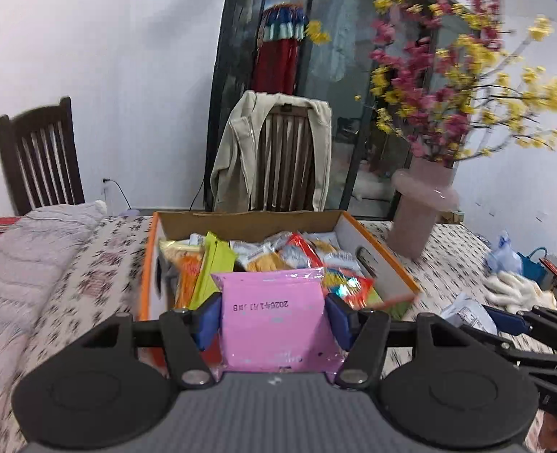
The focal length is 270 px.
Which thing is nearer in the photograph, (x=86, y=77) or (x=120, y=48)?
(x=86, y=77)

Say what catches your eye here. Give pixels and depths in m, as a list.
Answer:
- cardboard snack box (374,245): 0.388 m

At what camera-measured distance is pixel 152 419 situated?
0.04 m

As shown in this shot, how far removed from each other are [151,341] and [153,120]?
5.320 feet

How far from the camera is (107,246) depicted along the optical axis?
379mm

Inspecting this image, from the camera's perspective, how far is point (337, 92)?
2051 mm

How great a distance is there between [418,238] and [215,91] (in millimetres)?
1448

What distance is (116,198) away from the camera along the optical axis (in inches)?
53.60

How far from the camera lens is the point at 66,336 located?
22.1 centimetres

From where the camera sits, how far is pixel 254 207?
121.1 centimetres

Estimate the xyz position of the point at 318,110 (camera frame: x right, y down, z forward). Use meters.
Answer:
(0.177, -0.510, 1.106)

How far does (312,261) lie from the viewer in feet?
1.19

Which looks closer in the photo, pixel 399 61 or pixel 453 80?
pixel 399 61

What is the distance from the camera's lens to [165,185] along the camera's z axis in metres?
1.62

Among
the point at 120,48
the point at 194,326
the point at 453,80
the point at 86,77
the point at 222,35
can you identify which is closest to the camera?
the point at 194,326

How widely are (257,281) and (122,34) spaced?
160.4 centimetres

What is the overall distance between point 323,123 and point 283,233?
870 mm

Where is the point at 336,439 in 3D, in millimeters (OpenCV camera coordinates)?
(11, 41, 39)
